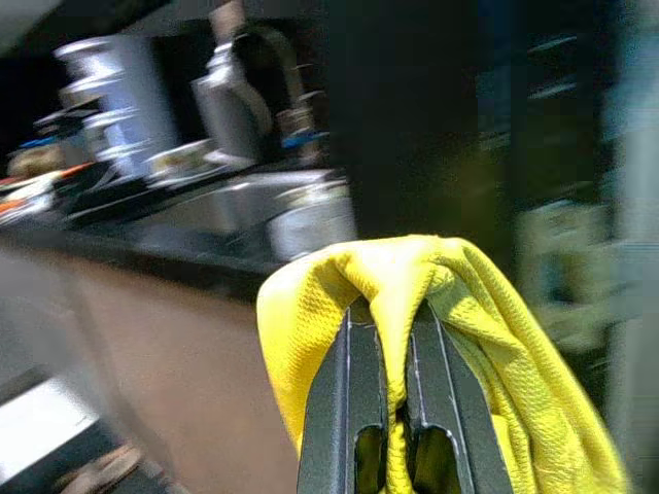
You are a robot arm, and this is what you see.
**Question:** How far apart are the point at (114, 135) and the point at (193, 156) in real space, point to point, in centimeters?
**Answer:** 27.0 cm

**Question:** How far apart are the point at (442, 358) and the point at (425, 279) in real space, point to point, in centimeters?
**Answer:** 1.9 cm

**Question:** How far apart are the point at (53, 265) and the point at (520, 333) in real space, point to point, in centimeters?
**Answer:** 110.0 cm

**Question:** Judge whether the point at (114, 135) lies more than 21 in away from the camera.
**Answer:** Yes

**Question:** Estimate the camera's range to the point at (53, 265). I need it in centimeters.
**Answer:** 96.0 cm

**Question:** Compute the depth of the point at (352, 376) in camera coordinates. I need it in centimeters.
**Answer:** 7.6 cm

